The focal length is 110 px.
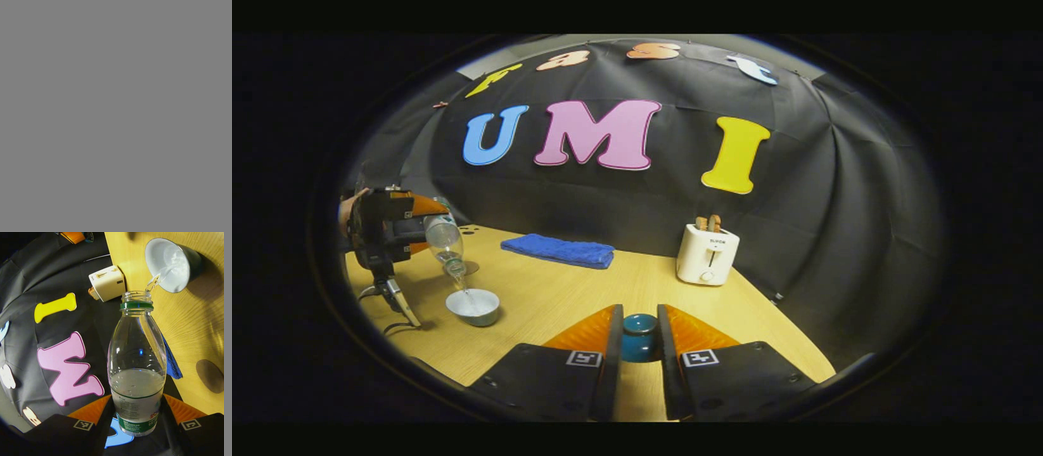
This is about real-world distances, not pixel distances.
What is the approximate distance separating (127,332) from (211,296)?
121mm

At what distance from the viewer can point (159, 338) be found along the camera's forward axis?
0.308 feet

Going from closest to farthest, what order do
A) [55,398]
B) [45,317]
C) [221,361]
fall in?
[221,361] < [55,398] < [45,317]

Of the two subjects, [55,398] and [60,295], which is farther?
[60,295]

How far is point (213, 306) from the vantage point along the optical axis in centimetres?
9.5

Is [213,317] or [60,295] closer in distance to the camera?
[213,317]

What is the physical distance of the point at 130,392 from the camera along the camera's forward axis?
3.64 inches

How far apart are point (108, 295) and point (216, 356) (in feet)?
1.847

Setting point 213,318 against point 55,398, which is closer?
point 213,318

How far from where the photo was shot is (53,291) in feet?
2.154

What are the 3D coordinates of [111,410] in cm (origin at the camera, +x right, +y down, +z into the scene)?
(-0.6, 8.5, 11.1)

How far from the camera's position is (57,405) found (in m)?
0.487

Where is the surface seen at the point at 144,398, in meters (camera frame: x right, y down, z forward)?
(0.026, 0.057, 0.090)

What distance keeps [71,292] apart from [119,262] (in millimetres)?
376

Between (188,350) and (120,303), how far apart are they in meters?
0.501

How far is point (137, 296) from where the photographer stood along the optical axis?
9.1cm

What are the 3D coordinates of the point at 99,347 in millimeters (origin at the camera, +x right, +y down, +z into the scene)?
(-59, 22, 544)

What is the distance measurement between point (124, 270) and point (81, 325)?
1.251ft

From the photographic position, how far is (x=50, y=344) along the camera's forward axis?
0.567 meters

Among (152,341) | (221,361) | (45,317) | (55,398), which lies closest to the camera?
(152,341)

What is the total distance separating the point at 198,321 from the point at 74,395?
57.6cm

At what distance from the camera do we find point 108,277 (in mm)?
435

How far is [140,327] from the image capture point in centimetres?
9.1
